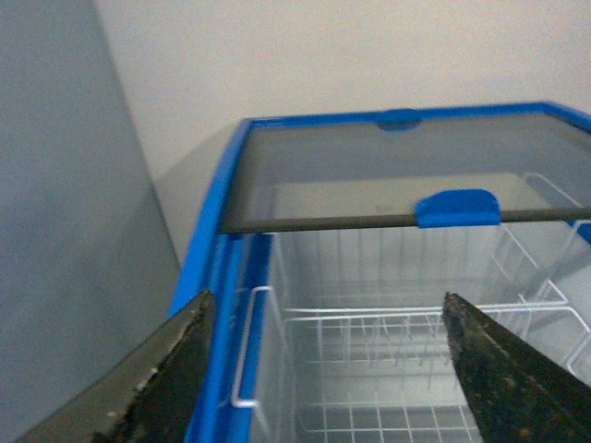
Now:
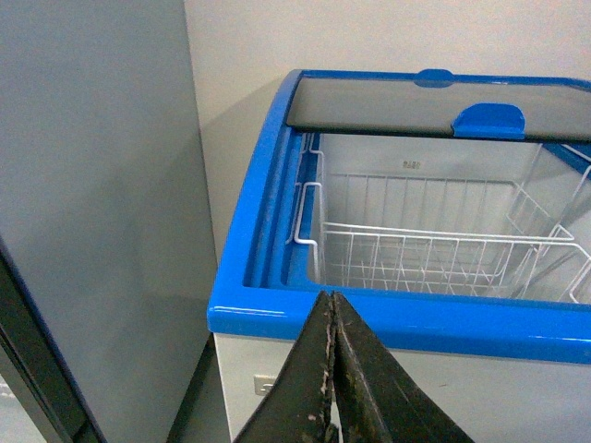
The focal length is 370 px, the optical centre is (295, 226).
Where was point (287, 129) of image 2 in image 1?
[222, 236]
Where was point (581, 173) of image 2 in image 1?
[570, 225]
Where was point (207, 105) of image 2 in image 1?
[155, 159]
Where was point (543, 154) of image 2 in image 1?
[527, 191]
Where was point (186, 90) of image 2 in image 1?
[128, 148]
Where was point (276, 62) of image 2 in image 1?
[223, 108]
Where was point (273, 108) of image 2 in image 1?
[207, 203]
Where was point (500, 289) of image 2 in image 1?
hidden
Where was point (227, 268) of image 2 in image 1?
out of view
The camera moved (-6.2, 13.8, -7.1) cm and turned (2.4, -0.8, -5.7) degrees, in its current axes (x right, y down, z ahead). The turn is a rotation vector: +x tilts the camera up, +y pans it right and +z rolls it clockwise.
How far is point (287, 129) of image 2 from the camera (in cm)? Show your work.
In image 1: (222, 236)
Lens distortion: small
With the camera's turn undone = (222, 236) rotated by (-2.4, 0.8, 5.7) degrees = (226, 244)
Disparity in y = 244 − 129 = 115 px
Pixels from centre = 244 − 226 = 18 px
Depth = (focal length × move down − pixels from centre × move ahead) ÷ disparity = (370 × 13.8 − 18 × (-7.1)) ÷ 115 = (5106 − (-127.8)) ÷ 115 = 5233.8 ÷ 115 = 45.5 cm
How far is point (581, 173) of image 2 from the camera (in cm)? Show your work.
In image 1: (570, 225)
Lens distortion: small
With the camera's turn undone = (570, 225) rotated by (-2.4, 0.8, 5.7) degrees = (577, 268)
Disparity in y = 268 − 173 = 95 px
Pixels from centre = 268 − 226 = 42 px
Depth = (focal length × move down − pixels from centre × move ahead) ÷ disparity = (370 × 13.8 − 42 × (-7.1)) ÷ 95 = (5106 − (-298.2)) ÷ 95 = 5404.2 ÷ 95 = 56.9 cm
